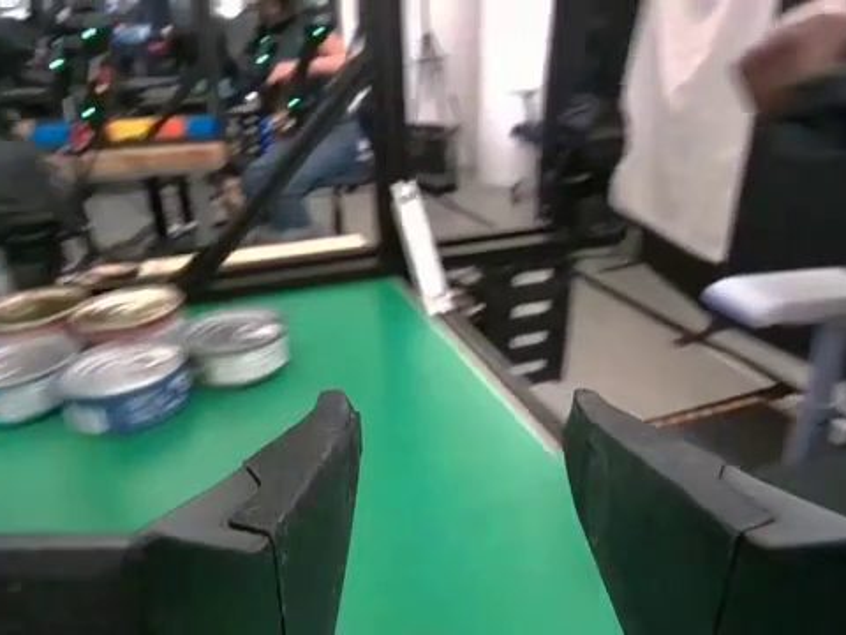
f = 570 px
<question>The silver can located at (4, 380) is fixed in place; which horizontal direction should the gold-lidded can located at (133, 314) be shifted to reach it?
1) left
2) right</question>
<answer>1</answer>
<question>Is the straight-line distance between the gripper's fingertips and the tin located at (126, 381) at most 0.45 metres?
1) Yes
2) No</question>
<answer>1</answer>
